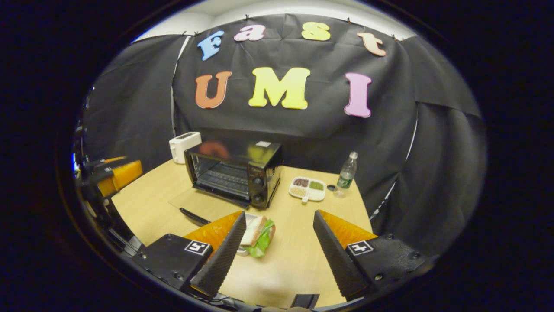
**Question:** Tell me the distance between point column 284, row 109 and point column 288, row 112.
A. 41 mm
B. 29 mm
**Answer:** B

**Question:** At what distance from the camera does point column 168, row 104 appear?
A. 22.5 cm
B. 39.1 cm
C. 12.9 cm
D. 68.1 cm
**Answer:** D

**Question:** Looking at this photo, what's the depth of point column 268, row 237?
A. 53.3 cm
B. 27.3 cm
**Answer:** B

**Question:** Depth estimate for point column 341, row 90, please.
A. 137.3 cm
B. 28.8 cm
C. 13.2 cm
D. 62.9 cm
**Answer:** D

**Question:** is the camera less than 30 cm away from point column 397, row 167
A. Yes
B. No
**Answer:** B

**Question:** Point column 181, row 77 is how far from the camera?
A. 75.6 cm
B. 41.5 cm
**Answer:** A

